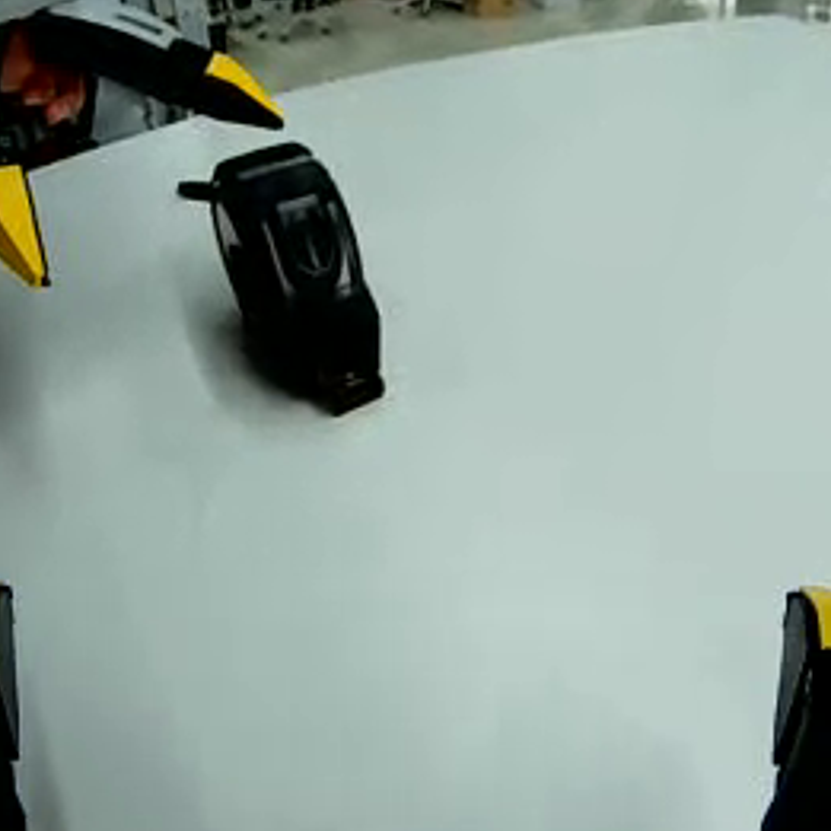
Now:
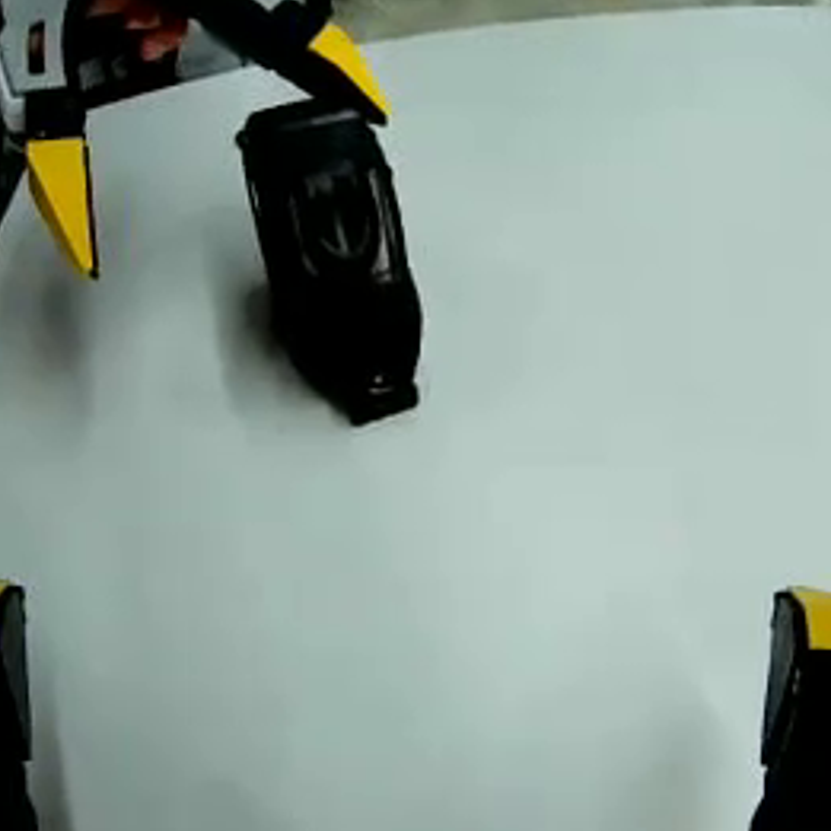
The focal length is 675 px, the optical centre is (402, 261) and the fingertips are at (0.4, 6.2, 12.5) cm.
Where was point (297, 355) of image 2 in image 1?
[271, 369]
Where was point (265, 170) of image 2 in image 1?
[239, 206]
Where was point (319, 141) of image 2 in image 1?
[285, 181]
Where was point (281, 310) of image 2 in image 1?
[253, 332]
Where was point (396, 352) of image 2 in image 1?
[363, 353]
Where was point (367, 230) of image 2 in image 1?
[332, 251]
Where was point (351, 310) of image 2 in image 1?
[319, 322]
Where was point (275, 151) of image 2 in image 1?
[245, 192]
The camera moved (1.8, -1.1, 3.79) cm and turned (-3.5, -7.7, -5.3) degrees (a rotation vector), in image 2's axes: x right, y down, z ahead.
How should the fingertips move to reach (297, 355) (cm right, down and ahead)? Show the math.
Same point in image 1: (271, 369)
Lens distortion: small
Corrected for the turn = (271, 369) rotated by (3.5, 7.7, 5.3) degrees = (357, 317)
Parallax in x = 357 - 297 = 60 px
Pixels from centre = 357 - 402 = -45 px
Depth = (focal length * move right - pixels from centre * move ahead) / parallax = (675 * 1.8 - (-45) * 3.79) / 60 = (1215 - (-170.55)) / 60 = 1385.55 / 60 = 23.1 cm
Right of the camera = (x - centre x) * depth / focal length = (297 - 402) * 23.1 / 675 = -3.6 cm
Down from the camera = (y - centre y) * depth / focal length = (355 - 261) * 23.1 / 675 = 3.2 cm
Offset = (right, down, depth) - fingertips = (-3.6, 3.2, 23.1) - (0.4, 6.2, 12.5) = (-4.0, -3.0, 10.6) cm
Would closing now pinch that exact spot? no
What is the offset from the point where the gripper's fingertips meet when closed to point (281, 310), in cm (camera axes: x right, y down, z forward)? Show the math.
Same point in image 1: (253, 332)
Lens distortion: small
Corrected for the turn = (253, 332) rotated by (3.5, 7.7, 5.3) degrees = (342, 280)
Parallax in x = 342 - 281 = 61 px
Pixels from centre = 342 - 402 = -60 px
Depth = (focal length * move right - pixels from centre * move ahead) / parallax = (675 * 1.8 - (-60) * 3.79) / 61 = (1215 - (-227.4)) / 61 = 1442.4 / 61 = 23.6 cm
Right of the camera = (x - centre x) * depth / focal length = (281 - 402) * 23.6 / 675 = -4.2 cm
Down from the camera = (y - centre y) * depth / focal length = (310 - 261) * 23.6 / 675 = 1.7 cm
Offset = (right, down, depth) - fingertips = (-4.2, 1.7, 23.6) - (0.4, 6.2, 12.5) = (-4.6, -4.5, 11.1) cm
Would closing now pinch that exact spot? no
